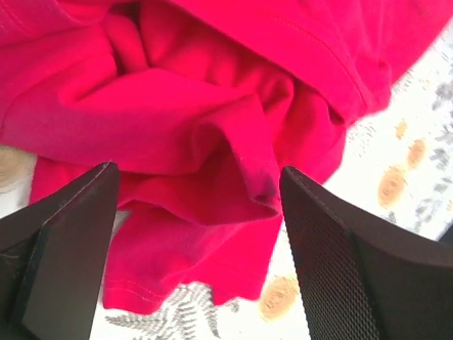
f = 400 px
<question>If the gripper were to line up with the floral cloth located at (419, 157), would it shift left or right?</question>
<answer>Should be right.</answer>
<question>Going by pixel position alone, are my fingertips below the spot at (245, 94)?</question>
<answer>Yes.</answer>
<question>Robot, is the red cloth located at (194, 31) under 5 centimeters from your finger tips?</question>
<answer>No</answer>
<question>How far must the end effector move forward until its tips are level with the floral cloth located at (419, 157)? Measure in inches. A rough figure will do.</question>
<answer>5 inches.</answer>
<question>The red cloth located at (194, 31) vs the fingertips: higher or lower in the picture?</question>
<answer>In the picture, the red cloth located at (194, 31) appears higher than the fingertips.</answer>
